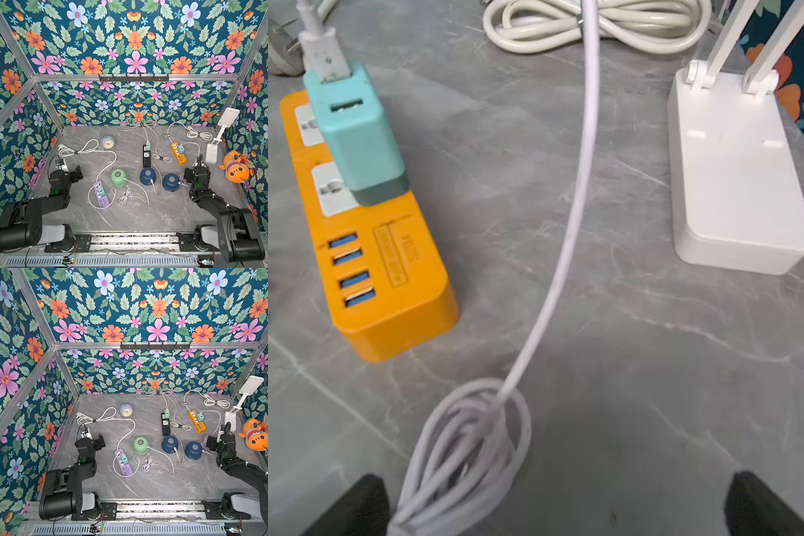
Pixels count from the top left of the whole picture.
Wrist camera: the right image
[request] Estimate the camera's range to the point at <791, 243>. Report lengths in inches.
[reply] 7.8 in
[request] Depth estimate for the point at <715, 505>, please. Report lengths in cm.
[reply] 15.6 cm
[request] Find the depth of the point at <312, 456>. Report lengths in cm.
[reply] 16.5 cm
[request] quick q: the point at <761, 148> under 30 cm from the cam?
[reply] yes
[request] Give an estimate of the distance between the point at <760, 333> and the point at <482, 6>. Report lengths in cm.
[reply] 34.7 cm
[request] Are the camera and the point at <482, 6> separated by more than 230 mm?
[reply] yes
